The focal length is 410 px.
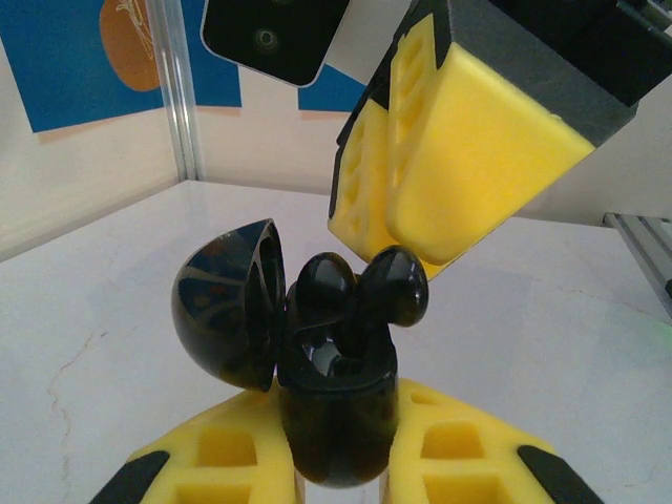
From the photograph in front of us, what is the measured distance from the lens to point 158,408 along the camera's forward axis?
0.287 metres

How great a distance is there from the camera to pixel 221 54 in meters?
0.142

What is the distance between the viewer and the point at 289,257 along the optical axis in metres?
0.487

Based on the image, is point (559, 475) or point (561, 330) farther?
point (561, 330)

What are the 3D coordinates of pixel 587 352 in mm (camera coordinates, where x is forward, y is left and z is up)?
(335, -205, -83)

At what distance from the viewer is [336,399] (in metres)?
0.061

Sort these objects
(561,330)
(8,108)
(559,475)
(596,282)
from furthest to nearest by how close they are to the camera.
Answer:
(8,108) → (596,282) → (561,330) → (559,475)

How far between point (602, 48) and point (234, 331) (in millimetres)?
113

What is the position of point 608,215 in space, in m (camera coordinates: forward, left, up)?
(0.600, -0.399, 0.052)

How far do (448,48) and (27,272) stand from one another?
21.00 inches

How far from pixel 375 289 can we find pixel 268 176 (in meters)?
0.726

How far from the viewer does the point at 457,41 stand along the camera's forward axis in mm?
78

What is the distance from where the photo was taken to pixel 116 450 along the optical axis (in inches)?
10.08

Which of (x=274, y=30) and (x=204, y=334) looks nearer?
(x=204, y=334)

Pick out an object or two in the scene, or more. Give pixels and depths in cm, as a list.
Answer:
- black round charging case (336, 410): 6.1 cm

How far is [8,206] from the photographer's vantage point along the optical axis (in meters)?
0.511

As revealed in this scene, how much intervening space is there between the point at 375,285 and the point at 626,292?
1.468 feet

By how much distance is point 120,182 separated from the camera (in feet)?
2.191
